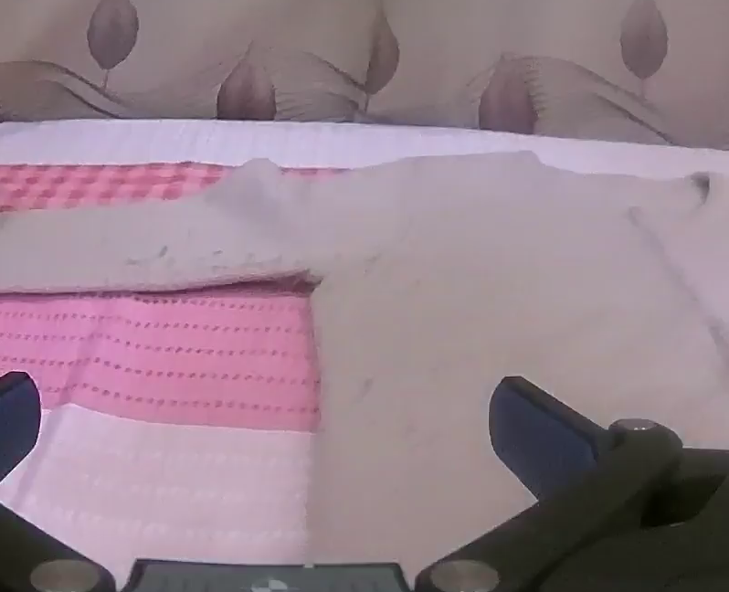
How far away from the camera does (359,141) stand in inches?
23.23

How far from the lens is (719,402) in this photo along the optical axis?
315mm

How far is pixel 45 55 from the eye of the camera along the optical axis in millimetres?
575

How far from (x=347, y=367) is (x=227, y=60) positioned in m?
0.384

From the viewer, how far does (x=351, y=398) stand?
315mm

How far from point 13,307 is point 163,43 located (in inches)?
13.16

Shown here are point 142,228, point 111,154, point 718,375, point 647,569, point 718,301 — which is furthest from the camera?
point 111,154

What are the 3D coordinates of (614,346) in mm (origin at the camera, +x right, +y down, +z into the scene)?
(136, 30, 351)

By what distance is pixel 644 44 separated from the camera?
583 mm

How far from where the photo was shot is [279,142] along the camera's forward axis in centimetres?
58.1

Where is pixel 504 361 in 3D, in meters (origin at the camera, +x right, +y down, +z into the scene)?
(0.071, 0.034, 0.339)

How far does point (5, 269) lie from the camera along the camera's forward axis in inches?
15.03

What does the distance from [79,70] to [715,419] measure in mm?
607

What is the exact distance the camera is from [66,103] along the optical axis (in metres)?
0.612

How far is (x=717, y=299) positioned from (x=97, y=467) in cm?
36.1

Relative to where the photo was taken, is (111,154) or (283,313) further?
(111,154)

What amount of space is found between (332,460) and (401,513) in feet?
0.132

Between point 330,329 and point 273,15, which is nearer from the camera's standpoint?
point 330,329

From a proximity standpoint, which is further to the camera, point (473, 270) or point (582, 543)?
point (473, 270)

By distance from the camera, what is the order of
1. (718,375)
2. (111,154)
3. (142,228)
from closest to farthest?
(718,375)
(142,228)
(111,154)

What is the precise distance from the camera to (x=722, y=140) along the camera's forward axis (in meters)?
0.632

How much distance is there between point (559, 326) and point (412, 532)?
0.157m

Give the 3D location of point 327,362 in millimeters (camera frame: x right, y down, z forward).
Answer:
(-18, 33, 336)
